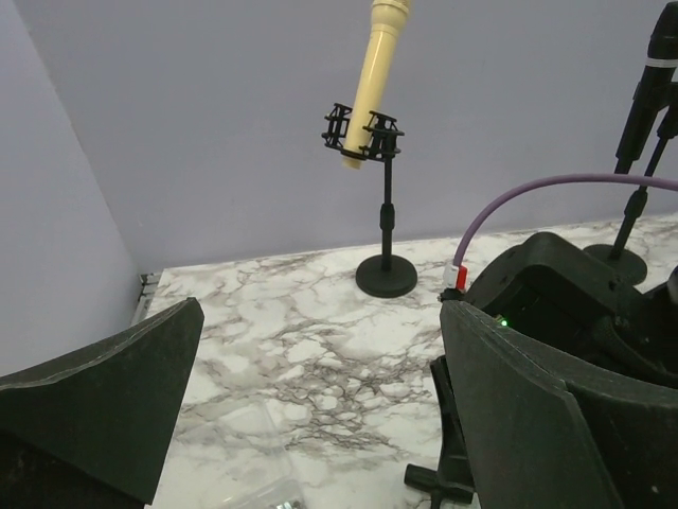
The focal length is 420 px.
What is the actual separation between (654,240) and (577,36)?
419 millimetres

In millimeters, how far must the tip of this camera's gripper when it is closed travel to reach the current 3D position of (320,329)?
514

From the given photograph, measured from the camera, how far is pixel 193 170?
0.711m

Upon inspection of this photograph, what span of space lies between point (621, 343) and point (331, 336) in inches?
18.25

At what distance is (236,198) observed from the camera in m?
0.751

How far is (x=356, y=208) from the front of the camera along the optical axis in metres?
0.792

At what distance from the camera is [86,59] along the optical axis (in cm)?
59.6

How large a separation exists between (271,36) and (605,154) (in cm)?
64.9

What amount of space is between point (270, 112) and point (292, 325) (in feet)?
1.132

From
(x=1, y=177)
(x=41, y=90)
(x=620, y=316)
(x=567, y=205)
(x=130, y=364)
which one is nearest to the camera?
(x=130, y=364)

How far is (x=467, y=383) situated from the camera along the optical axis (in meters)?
0.120

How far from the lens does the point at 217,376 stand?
588 millimetres

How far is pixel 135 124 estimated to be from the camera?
25.81 inches

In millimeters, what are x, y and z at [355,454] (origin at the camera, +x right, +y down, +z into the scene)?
(16, 230, 488)

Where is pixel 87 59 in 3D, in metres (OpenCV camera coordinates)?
(-0.370, -0.290, 0.596)

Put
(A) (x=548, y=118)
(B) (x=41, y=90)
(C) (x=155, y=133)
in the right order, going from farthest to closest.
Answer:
1. (A) (x=548, y=118)
2. (C) (x=155, y=133)
3. (B) (x=41, y=90)

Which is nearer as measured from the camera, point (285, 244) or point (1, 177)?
point (1, 177)

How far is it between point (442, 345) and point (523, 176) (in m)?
0.394

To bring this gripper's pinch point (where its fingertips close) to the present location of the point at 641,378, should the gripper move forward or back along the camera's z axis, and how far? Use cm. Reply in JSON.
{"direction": "forward", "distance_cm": 6.2}

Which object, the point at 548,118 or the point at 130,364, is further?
the point at 548,118

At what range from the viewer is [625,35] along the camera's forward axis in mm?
669

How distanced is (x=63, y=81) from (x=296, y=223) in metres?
0.423

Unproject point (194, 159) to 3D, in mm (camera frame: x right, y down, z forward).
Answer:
(-250, -169, 701)

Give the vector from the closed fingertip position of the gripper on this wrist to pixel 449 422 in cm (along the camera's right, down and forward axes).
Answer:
(9.7, 11.8, 19.8)

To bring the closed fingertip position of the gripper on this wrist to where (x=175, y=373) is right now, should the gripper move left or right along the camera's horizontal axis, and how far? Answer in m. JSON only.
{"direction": "left", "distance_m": 0.044}

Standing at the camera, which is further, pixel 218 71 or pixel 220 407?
pixel 218 71

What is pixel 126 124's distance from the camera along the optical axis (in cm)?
65.4
